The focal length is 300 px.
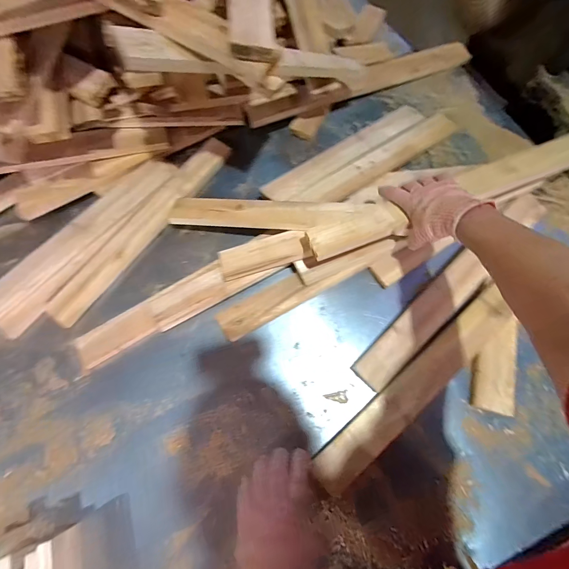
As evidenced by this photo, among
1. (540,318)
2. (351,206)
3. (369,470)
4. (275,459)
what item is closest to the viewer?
(540,318)

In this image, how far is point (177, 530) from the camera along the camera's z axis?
473mm

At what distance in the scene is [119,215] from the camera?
2.109ft

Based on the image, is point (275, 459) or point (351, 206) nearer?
point (275, 459)

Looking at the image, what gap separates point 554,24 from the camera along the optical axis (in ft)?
2.884

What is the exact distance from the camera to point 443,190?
48.5 centimetres

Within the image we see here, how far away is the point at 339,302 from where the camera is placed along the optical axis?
0.595 m

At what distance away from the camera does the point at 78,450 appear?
50.8 cm

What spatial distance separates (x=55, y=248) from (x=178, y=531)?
0.566 metres

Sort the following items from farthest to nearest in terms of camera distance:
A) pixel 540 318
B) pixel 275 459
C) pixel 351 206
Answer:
pixel 351 206
pixel 275 459
pixel 540 318

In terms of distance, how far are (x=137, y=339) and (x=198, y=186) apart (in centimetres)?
35.2

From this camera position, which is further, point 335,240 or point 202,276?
point 202,276

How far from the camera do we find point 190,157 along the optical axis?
0.706 m

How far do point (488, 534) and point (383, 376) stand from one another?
0.273 meters

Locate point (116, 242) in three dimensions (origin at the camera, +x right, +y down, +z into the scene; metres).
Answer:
(-0.351, -0.089, 0.626)

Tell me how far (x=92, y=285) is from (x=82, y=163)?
0.921ft

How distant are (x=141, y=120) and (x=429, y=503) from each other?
3.010ft

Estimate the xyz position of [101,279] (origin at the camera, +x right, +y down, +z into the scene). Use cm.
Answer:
(-37.1, -1.0, 60.7)

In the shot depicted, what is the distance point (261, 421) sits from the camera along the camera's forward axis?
52.3 cm

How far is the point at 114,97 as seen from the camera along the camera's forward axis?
63.2 cm

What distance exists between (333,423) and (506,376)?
322 mm

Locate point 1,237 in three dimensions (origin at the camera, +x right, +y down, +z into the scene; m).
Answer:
(-0.612, -0.102, 0.646)

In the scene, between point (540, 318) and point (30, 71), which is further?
point (30, 71)
